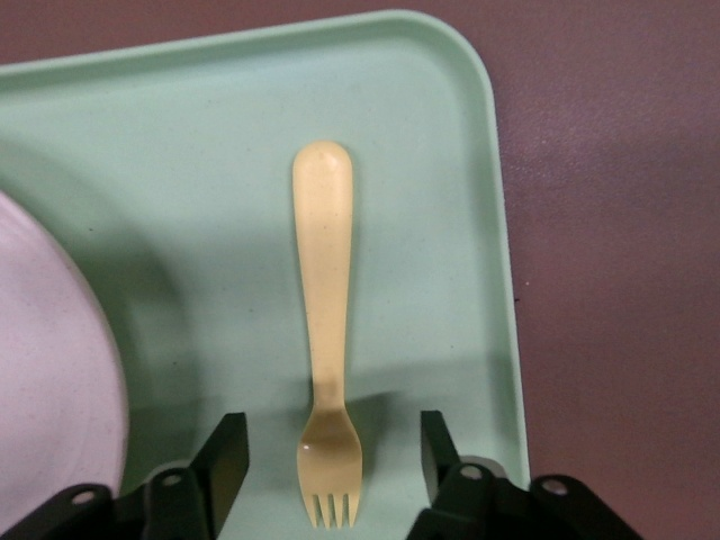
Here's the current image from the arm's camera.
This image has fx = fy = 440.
Is the spot at [141, 425] out past 80 millimetres from the camera?
Yes
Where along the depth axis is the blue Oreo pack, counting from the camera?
Not in frame
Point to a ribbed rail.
Can't see any ribbed rail
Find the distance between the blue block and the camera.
Not in the image
Point to a fork, then give the depth in millimeters.
[324, 371], 166 millimetres
Depth of the spot at [385, 196] from the viewer?
Roughly 163 millimetres
